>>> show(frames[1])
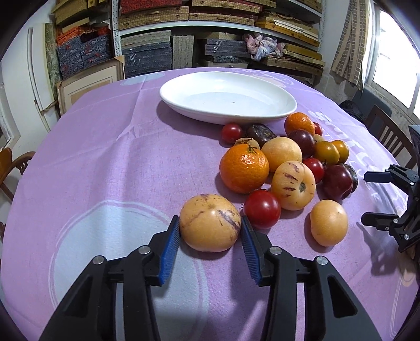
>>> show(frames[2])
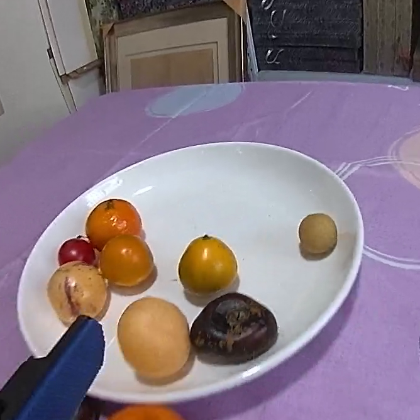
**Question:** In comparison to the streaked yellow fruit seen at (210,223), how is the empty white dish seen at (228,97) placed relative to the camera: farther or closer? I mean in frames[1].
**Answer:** Farther.

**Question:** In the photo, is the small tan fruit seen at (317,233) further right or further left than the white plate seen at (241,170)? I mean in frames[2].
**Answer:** Right.

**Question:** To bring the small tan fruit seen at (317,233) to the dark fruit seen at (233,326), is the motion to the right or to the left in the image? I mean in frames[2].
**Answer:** Left.

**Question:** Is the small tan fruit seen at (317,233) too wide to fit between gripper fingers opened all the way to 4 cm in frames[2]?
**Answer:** No.

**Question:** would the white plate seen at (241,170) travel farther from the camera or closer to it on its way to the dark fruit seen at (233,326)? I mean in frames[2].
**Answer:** Closer.

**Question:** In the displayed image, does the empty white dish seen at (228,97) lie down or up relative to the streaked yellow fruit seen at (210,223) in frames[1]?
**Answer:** Up.

